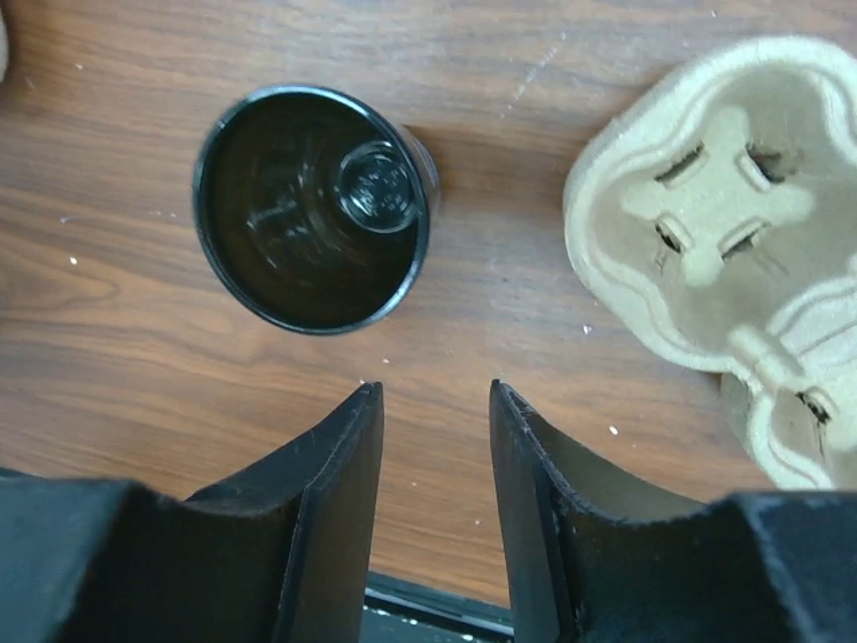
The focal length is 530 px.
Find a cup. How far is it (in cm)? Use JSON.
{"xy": [316, 193], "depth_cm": 25.1}
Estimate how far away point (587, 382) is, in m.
0.30
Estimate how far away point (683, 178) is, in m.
0.22
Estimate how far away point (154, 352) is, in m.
0.35
